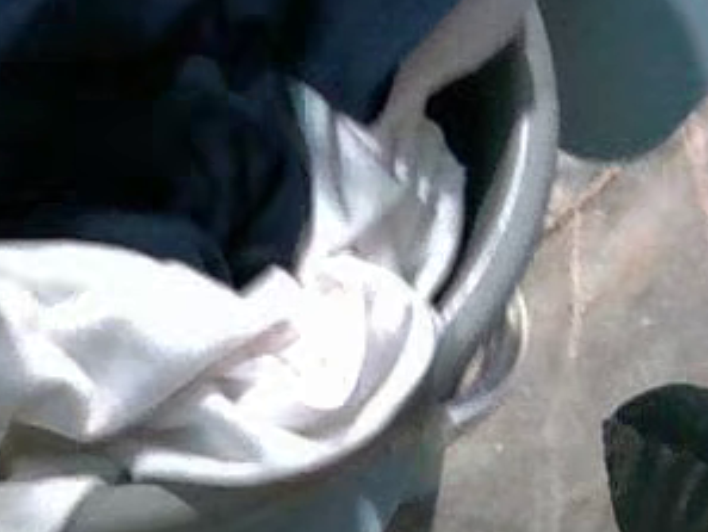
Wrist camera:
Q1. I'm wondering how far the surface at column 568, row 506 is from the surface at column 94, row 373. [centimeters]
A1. 72.9 cm

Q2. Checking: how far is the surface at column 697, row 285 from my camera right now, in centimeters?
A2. 103.7 cm

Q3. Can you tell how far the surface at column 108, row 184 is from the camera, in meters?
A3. 0.303 m

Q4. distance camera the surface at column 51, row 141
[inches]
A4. 11.6 in

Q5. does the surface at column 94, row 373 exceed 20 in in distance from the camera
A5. no

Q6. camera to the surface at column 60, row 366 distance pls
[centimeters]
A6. 24.5 cm

